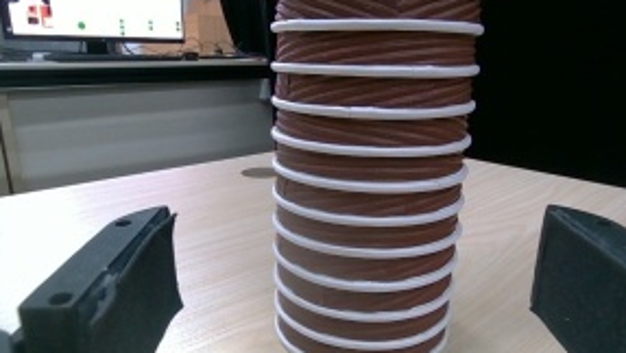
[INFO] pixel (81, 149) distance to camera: 141 centimetres
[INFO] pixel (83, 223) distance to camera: 38 centimetres
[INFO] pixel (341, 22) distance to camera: 17 centimetres
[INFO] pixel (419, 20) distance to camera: 17 centimetres
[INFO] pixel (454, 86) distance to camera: 18 centimetres
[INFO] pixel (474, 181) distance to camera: 51 centimetres
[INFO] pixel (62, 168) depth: 138 centimetres
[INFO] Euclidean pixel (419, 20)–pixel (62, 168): 144 centimetres
